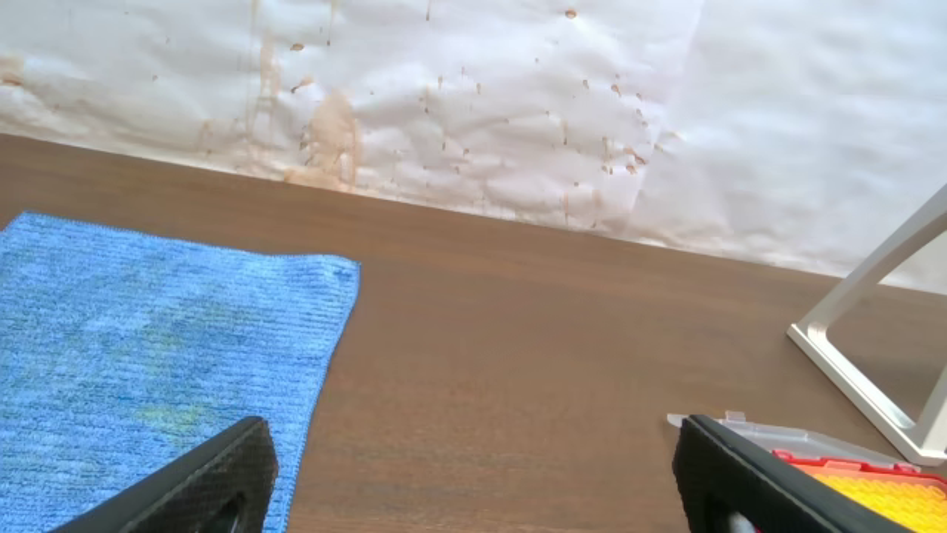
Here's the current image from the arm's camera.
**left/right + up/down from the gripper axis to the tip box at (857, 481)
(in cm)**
right 20.9 centimetres; down 14.7 centimetres

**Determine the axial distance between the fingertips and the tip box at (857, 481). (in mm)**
approximately 125 millimetres

